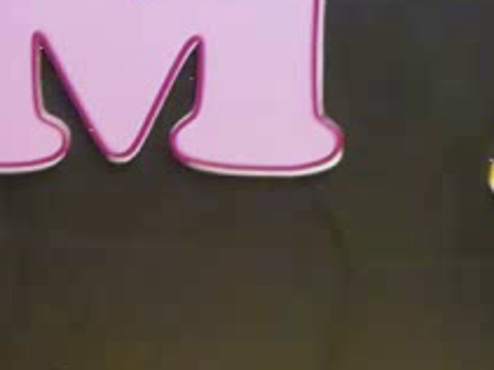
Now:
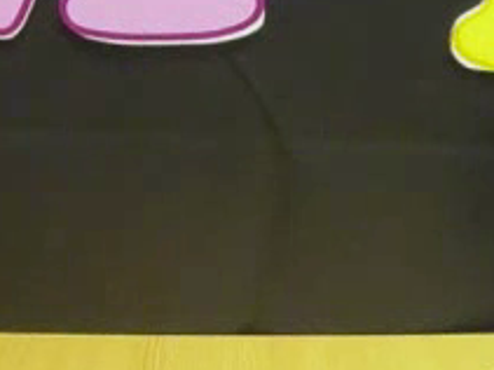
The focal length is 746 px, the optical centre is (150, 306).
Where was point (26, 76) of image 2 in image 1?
[135, 191]
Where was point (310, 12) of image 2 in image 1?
[378, 149]
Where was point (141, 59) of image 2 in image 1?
[235, 185]
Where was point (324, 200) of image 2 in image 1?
[378, 305]
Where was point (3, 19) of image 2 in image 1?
[121, 145]
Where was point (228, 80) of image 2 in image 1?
[306, 203]
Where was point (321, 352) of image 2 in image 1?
out of view
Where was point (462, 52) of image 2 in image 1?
out of view
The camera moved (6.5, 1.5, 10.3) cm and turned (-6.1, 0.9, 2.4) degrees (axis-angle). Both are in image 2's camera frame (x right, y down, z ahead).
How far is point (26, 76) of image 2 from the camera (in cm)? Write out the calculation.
In image 1: (135, 191)
Lens distortion: too large to triangulate
Depth by eye ≈ 54.1 cm
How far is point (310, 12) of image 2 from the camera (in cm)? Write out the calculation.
In image 1: (378, 149)
Lens distortion: too large to triangulate
Depth by eye ≈ 50.1 cm
